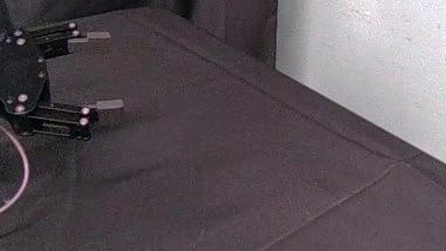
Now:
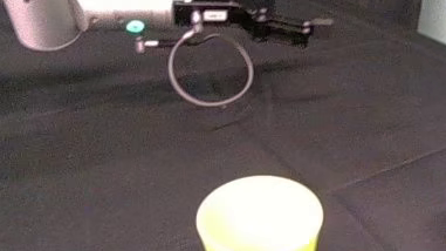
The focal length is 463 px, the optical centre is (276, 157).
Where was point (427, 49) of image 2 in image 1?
[274, 90]
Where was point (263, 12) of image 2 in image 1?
[23, 100]
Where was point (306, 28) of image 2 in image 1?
[84, 118]
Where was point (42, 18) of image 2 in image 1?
out of view
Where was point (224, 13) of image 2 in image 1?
out of view
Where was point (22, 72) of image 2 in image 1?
out of view
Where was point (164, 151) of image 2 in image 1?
out of view
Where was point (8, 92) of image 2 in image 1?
out of view
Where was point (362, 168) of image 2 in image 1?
out of view
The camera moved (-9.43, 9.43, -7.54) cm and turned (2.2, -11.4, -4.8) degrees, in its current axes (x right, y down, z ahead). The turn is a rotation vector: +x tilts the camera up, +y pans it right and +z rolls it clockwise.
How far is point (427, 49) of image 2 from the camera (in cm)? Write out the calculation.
Same point in image 1: (274, 90)
Lens distortion: small
With the camera's turn undone = (274, 90) rotated by (-2.2, 11.4, 4.8) degrees = (372, 111)
Parallax in y = 111 - 49 = 62 px
Pixels from centre = 111 - 157 = -46 px
Depth = (focal length * move down - pixels from centre * move ahead) / parallax = (463 * 9.43 - (-46) * (-7.54)) / 62 = (4366.09 - 346.84) / 62 = 4019.25 / 62 = 64.8 cm
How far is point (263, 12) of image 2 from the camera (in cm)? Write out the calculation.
Same point in image 1: (23, 100)
Lens distortion: small
With the camera's turn undone = (23, 100) rotated by (-2.2, 11.4, 4.8) degrees = (137, 106)
Parallax in x = 137 - 263 = -126 px
Pixels from centre = 137 - 276 = -139 px
Depth = (focal length * move right - pixels from centre * move ahead) / parallax = (463 * (-9.43) - (-139) * (-7.54)) / (-126) = (-4366.09 - 1048.06) / (-126) = -5414.15 / (-126) = 43.0 cm
